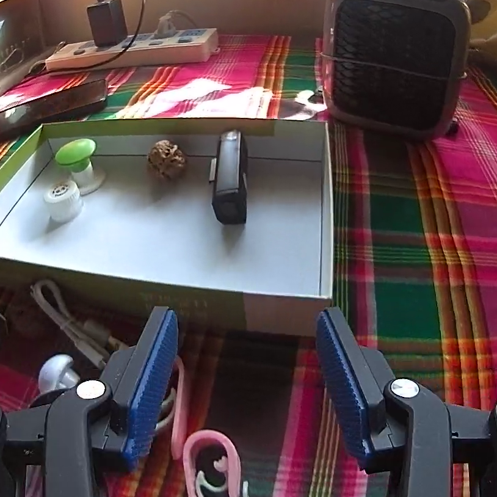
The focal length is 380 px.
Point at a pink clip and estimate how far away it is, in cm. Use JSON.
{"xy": [200, 439], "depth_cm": 13.1}
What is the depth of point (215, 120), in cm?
26.3
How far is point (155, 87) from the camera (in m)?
0.392
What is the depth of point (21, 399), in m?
0.156
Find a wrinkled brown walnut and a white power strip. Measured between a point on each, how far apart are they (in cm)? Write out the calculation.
Wrinkled brown walnut: at (166, 161), depth ≈ 24.9 cm
White power strip: at (190, 45), depth ≈ 42.9 cm
Gap in the image plane ≈ 17.9 cm
Depth gap = 42.9 - 24.9 = 18.0 cm
Distance = √(gap in the image plane² + depth gap²) = √(17.9² + 18.0²) = 25.4 cm
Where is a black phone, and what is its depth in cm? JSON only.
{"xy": [81, 100], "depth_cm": 36.8}
